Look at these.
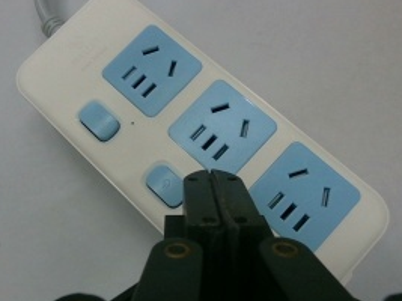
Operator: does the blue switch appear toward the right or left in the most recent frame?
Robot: Left
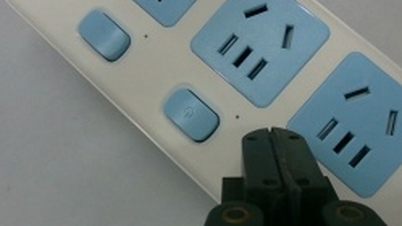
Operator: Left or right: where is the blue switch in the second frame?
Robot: Left
